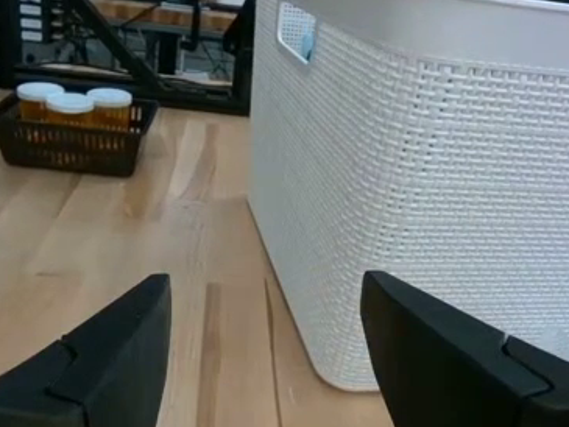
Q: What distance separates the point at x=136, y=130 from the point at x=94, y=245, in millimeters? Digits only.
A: 165
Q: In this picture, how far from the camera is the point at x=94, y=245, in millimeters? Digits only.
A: 388
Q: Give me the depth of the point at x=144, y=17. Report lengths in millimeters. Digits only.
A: 1594
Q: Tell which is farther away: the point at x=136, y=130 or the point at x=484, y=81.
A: point at x=136, y=130
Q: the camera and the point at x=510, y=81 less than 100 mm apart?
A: No.
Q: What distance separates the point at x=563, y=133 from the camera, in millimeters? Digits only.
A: 225
